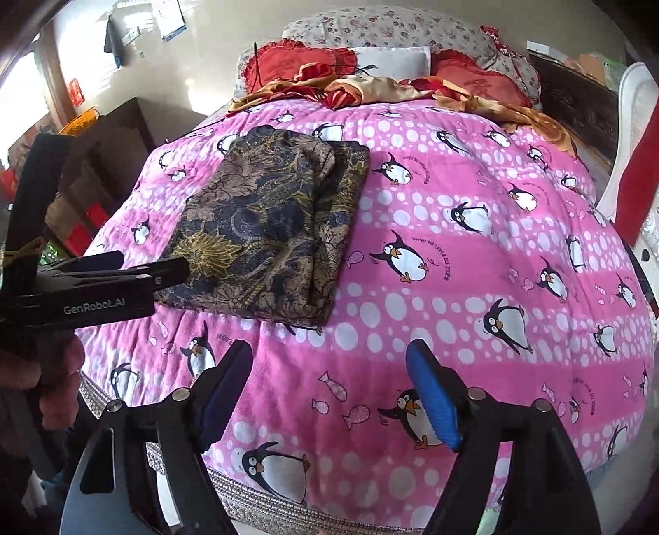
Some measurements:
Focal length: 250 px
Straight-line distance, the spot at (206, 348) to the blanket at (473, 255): 27.3 cm.
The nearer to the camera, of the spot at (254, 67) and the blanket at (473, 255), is the blanket at (473, 255).
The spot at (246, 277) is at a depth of 20.5 cm.
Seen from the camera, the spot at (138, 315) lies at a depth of 10.0 cm.
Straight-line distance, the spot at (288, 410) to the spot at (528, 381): 19.2 cm.
